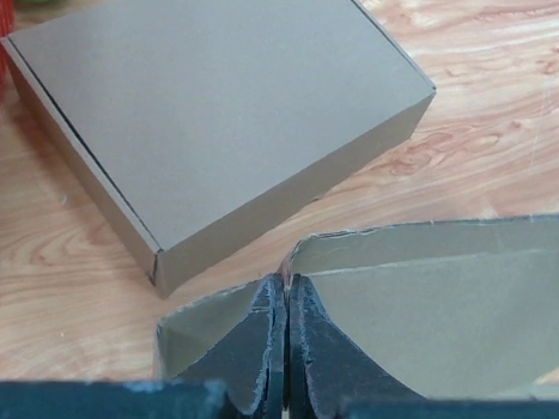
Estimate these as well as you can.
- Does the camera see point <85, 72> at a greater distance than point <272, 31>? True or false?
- false
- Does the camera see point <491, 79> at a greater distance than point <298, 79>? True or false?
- true
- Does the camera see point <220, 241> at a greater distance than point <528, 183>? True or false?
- false
